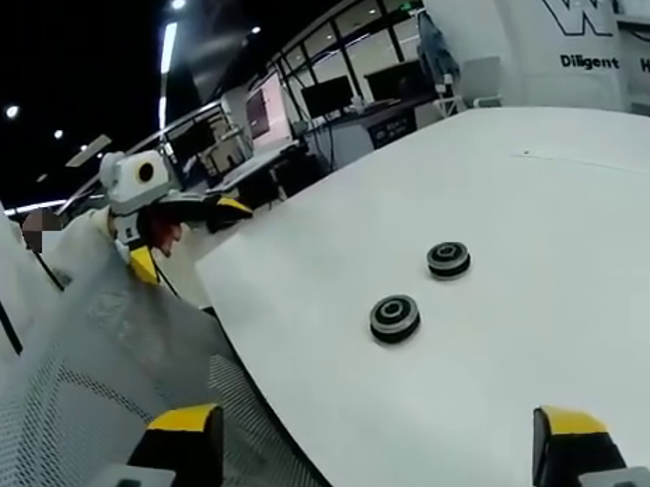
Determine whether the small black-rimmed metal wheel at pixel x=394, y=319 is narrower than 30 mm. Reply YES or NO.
NO
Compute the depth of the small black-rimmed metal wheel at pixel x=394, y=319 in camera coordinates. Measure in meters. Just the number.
0.239
